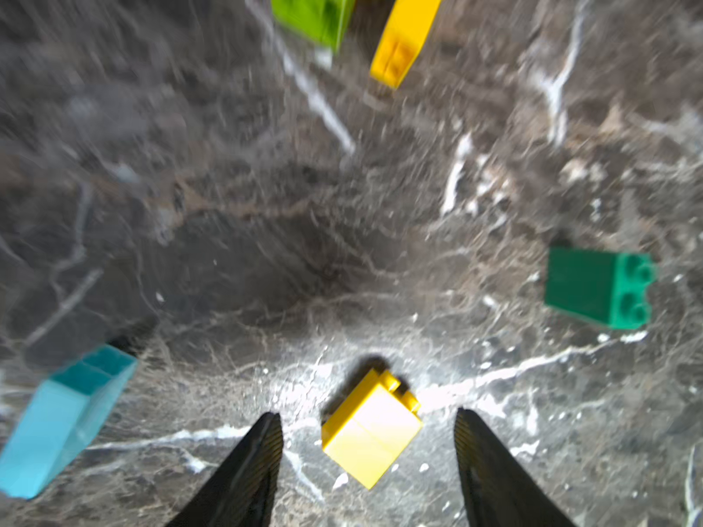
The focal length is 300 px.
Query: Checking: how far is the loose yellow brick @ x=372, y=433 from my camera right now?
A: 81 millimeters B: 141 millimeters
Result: B
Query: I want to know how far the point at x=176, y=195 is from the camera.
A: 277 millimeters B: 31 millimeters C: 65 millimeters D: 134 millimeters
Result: D
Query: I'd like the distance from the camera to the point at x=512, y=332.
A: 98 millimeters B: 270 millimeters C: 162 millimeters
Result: C
